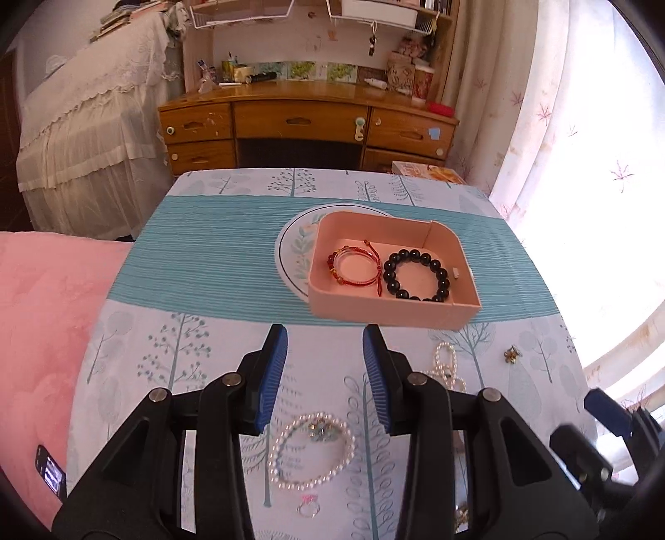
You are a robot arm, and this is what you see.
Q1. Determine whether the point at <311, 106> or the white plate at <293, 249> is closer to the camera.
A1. The white plate at <293, 249>.

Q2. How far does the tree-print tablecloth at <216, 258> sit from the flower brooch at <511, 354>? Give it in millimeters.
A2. Around 377 mm.

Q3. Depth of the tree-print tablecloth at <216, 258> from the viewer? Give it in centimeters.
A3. Around 30.2 cm.

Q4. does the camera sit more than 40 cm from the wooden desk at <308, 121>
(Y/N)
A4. Y.

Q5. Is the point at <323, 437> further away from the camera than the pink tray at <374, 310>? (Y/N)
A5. N.

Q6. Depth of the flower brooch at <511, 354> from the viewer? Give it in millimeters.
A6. Around 223 mm.

